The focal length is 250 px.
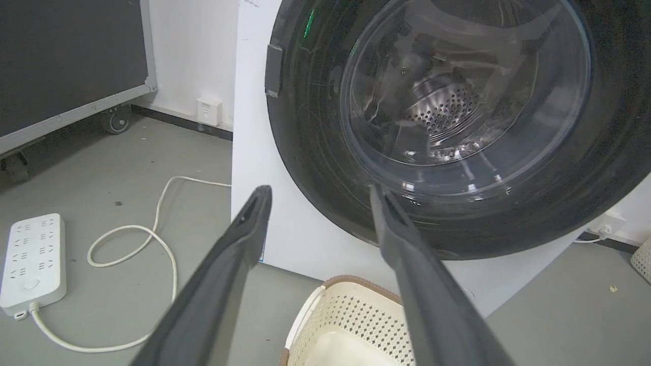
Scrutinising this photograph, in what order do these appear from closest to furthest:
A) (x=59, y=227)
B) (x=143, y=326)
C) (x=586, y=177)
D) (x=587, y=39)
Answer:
(x=587, y=39) < (x=586, y=177) < (x=143, y=326) < (x=59, y=227)

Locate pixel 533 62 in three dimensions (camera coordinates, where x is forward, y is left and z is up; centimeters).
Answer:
(30.6, -26.9, 14.7)

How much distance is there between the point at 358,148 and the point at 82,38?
87.3cm

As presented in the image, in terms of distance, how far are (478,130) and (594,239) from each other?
1.133 meters

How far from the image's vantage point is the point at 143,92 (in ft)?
3.169

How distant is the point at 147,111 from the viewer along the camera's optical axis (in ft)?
3.631

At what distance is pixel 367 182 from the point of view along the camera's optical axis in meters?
0.400

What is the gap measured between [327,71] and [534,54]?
0.264m

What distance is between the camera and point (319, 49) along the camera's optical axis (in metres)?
0.313

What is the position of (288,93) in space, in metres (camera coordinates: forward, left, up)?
(0.337, 0.048, 0.113)

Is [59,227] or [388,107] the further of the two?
[59,227]

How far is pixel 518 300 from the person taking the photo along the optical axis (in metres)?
0.693

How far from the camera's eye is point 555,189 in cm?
32.4

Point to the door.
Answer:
[315,126]

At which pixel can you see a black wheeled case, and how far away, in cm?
(71, 61), 66.5 cm

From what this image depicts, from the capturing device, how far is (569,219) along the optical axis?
32.6 cm

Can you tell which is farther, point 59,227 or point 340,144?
point 59,227

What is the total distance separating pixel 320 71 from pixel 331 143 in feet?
0.341

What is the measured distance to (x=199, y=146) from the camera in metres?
1.013
